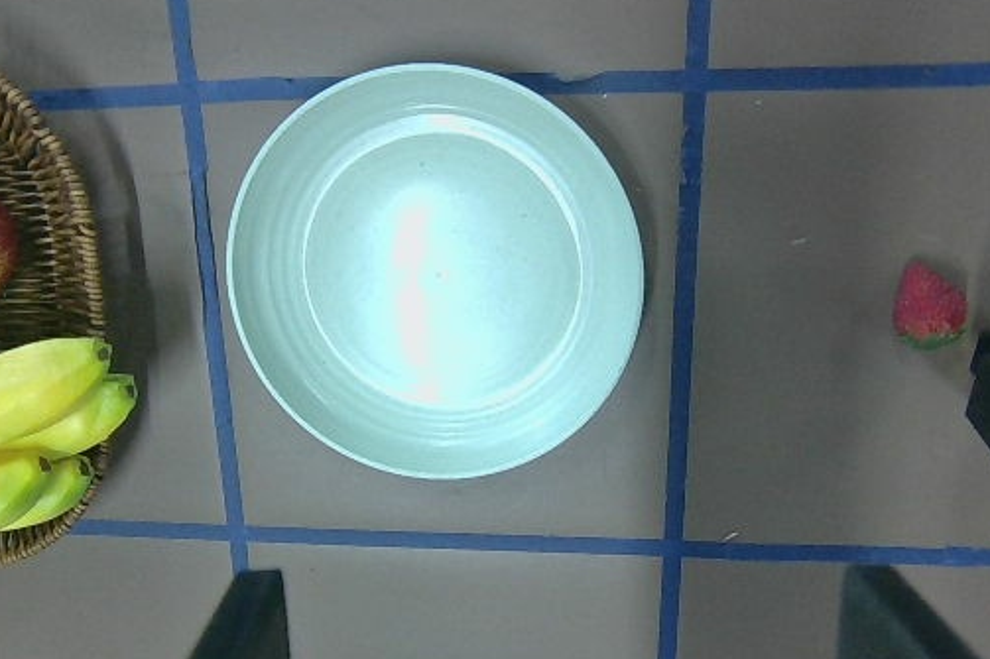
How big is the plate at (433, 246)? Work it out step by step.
True span ~ 19.6 cm
Edge pixels: (227, 270), (642, 270)
Apparent span = 642 - 227 = 415 px
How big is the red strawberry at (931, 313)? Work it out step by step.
True span ~ 3.2 cm
Edge pixels: (899, 291), (961, 333)
Apparent span = sqrt((961 - 899)**2 + (333 - 291)**2) = 75 px
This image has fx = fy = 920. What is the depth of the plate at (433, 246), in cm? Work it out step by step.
Depth = focal length * true span / apparent span = 920 * 19.6 / 415 = 43.5 cm
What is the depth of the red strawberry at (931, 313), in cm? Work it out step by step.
Depth = focal length * true span / apparent span = 920 * 3.2 / 75 = 39.3 cm
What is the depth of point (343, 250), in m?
0.449
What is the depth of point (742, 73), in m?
0.411
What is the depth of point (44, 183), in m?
0.446
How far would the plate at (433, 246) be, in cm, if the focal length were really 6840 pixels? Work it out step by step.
Depth = focal length * true span / apparent span = 6840 * 19.6 / 415 = 323.0 cm
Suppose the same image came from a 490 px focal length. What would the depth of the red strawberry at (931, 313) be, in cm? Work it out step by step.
Depth = focal length * true span / apparent span = 490 * 3.2 / 75 = 20.9 cm
